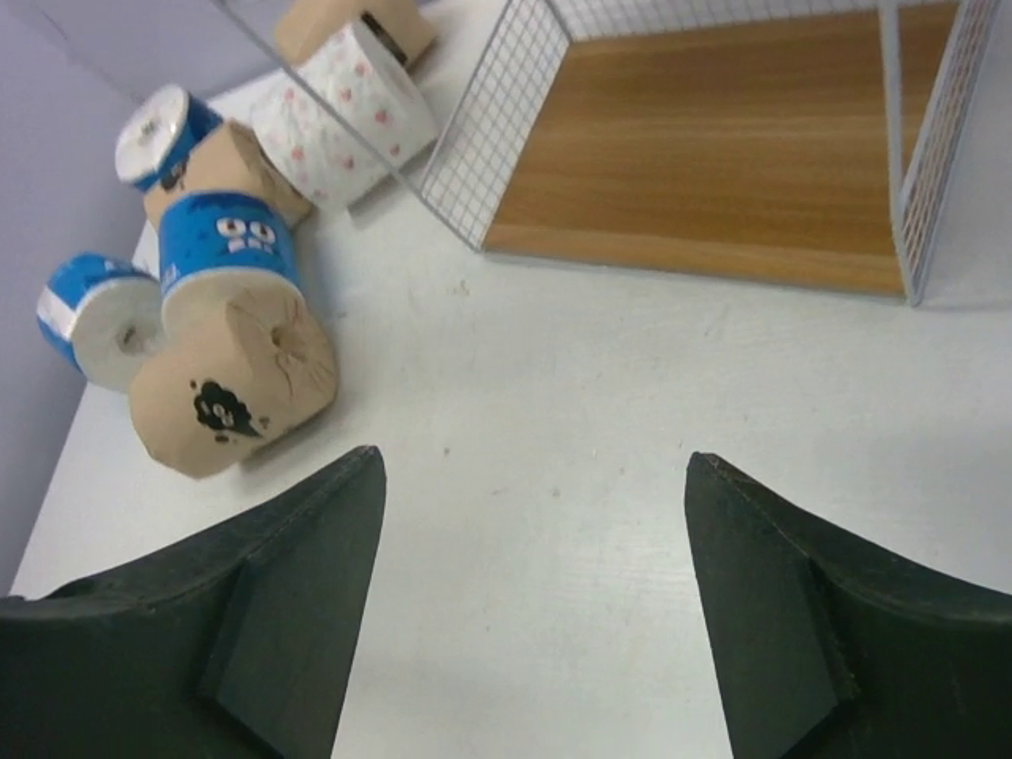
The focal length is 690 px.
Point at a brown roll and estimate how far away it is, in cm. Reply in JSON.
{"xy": [237, 380], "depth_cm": 47.0}
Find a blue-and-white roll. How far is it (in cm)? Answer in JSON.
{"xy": [176, 119], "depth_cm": 65.3}
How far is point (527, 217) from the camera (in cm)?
49.6
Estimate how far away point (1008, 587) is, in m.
0.290
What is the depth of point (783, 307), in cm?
38.8
